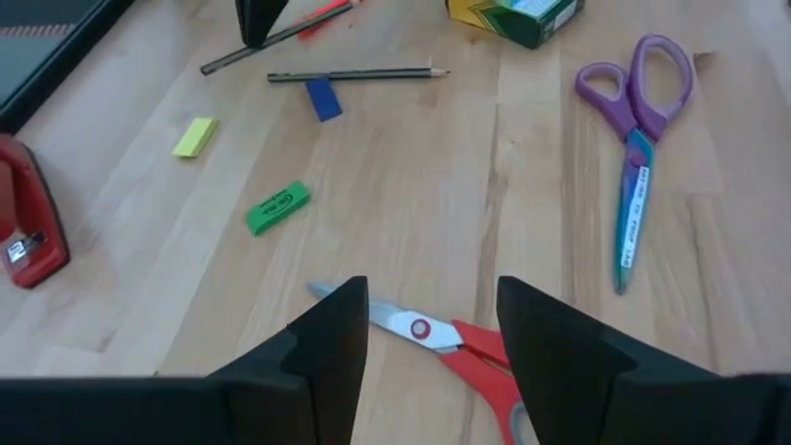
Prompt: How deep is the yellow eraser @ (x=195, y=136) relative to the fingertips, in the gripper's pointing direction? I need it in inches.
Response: About 10.1 in.

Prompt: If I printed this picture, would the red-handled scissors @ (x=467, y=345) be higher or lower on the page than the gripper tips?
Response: The red-handled scissors @ (x=467, y=345) is lower in the picture.

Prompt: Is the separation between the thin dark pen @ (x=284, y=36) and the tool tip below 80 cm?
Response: yes

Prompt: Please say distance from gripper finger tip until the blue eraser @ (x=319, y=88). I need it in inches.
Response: 11.4 in, roughly.

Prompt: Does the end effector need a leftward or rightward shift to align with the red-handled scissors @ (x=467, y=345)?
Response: Right.

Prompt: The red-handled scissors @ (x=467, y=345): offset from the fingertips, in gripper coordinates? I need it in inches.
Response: Shift 1.0 in to the right, 3.0 in down and 3.2 in forward.

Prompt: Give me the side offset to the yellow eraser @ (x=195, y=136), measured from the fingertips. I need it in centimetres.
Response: 18.9 cm to the left, approximately.

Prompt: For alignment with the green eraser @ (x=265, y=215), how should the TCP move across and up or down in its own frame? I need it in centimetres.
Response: To center the green eraser @ (x=265, y=215) on the tool axis, the gripper moves 10.7 cm to the left and 3.6 cm down.

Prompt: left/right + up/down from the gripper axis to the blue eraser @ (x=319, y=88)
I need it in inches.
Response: Aligning the claw with the blue eraser @ (x=319, y=88) in the gripper's own frame takes 3.2 in to the left and 1.9 in up.

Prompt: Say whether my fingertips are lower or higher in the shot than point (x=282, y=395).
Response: In the shot, the fingertips appear higher than point (x=282, y=395).

